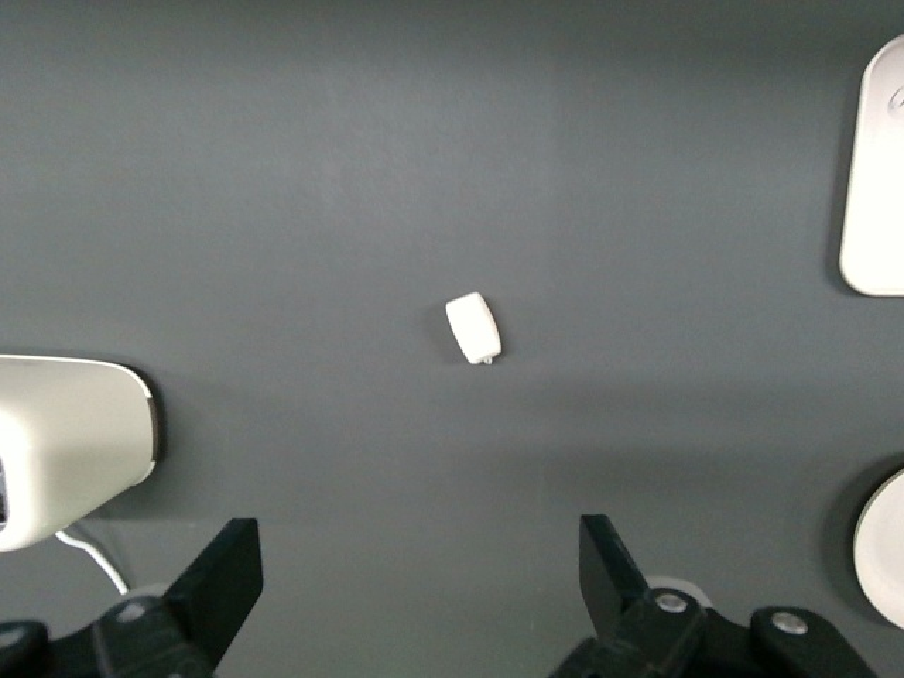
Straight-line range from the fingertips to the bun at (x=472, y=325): 354 mm.
